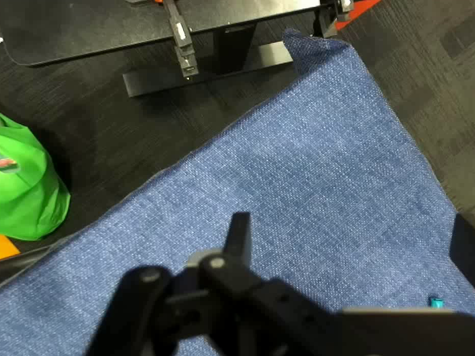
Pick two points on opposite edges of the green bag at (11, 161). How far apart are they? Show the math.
Real size ≈ 31.1 cm
Edges: (11, 119), (11, 237)
Size in the image = 237 - 119 = 118 px
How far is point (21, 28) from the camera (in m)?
0.535
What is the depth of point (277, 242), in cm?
51.2
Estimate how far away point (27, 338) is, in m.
0.470
